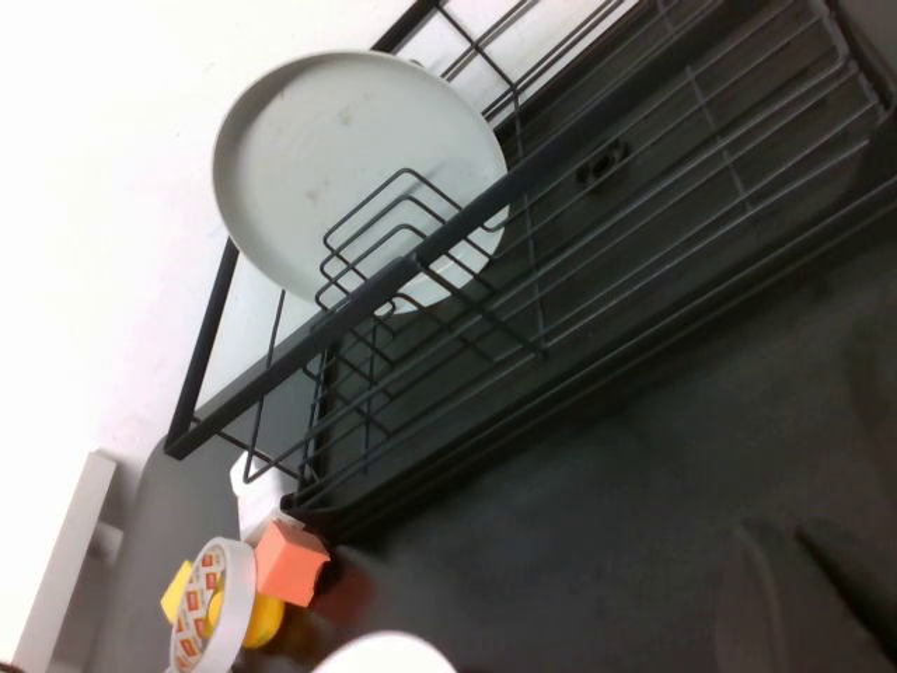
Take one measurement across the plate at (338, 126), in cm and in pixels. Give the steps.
True size: about 17.4 cm
Edges: (236, 242), (441, 81)
Apparent size = sqrt((441 - 236)^2 + (242 - 81)^2) = 261 px
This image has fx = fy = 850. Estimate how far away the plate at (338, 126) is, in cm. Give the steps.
Depth = focal length * true size / apparent size = 850 * 17.4 / 261 = 56.7 cm
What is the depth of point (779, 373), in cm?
37.1
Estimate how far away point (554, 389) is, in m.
0.46
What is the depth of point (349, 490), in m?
0.55
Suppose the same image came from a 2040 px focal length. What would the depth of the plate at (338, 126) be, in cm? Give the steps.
Depth = focal length * true size / apparent size = 2040 * 17.4 / 261 = 136.0 cm
